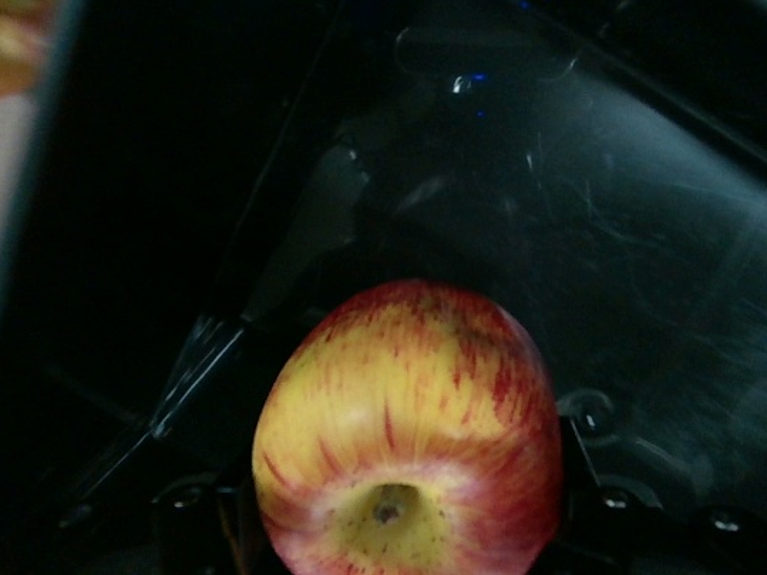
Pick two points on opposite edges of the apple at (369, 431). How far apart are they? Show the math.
Physical span ~ 6.5 cm
Edges: (256, 431), (558, 431)
Span in pixels = 558 - 256 = 302 px
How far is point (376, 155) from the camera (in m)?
0.182
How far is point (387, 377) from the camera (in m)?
0.109
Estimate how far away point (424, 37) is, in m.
0.169
